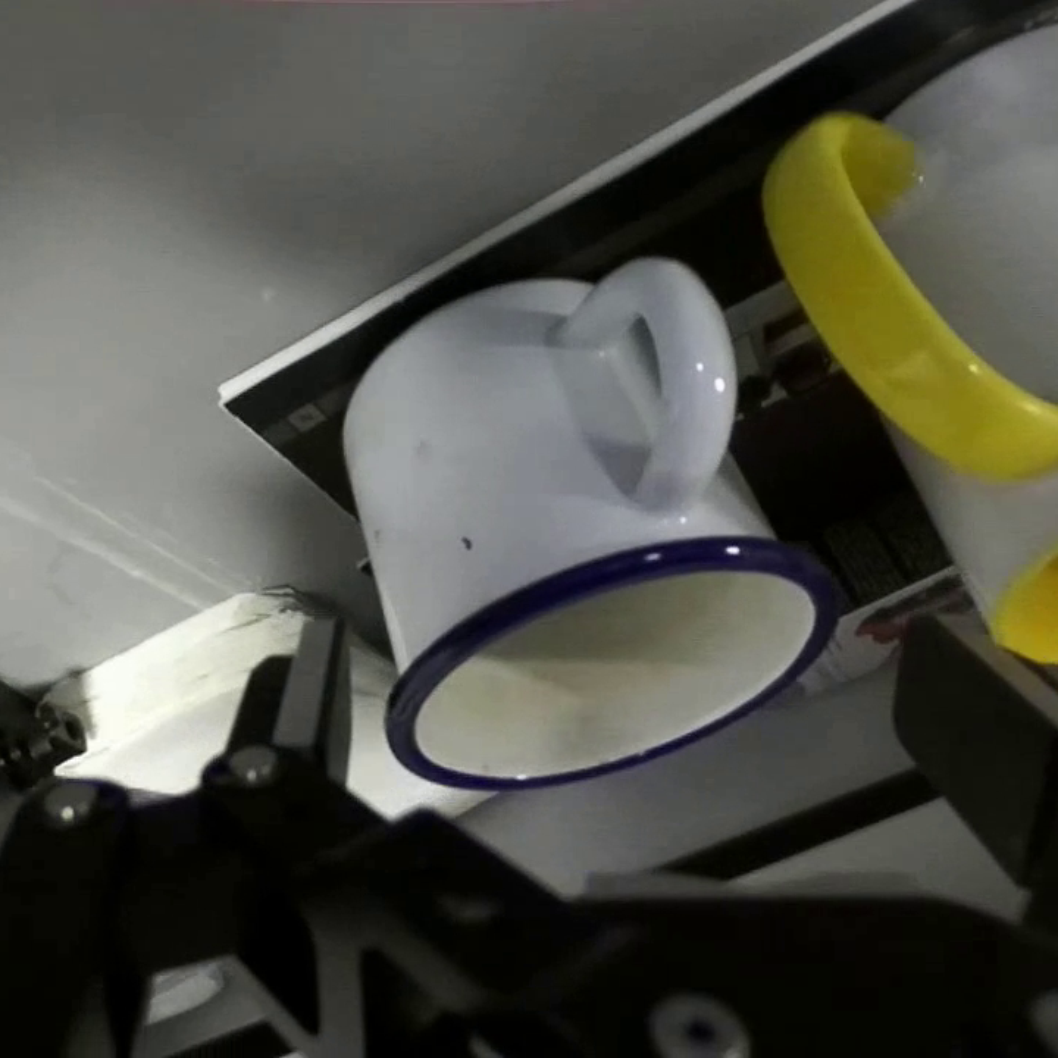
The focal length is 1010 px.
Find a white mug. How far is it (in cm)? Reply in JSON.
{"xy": [481, 420], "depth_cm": 19.2}
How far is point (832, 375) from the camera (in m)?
0.269
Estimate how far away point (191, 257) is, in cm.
19.2
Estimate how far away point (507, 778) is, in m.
0.224
